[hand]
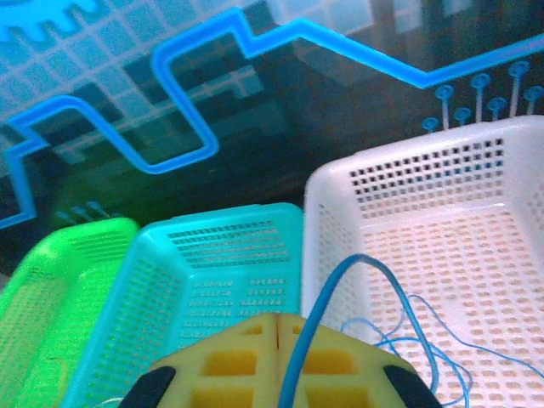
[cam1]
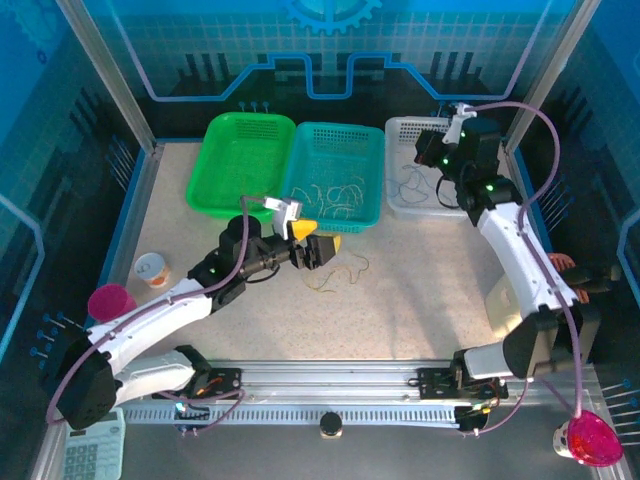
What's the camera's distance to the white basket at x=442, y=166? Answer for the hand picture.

About 37.8 centimeters.

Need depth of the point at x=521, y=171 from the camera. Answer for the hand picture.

About 35.6 centimeters.

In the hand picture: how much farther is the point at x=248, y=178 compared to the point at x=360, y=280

About 8.5 centimeters.

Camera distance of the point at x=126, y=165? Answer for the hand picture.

About 47.7 centimeters.

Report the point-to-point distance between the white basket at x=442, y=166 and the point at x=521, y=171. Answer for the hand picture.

About 7.9 centimeters.

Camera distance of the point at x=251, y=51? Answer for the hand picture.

About 34.5 centimeters.

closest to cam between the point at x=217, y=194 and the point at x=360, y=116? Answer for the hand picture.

The point at x=360, y=116.

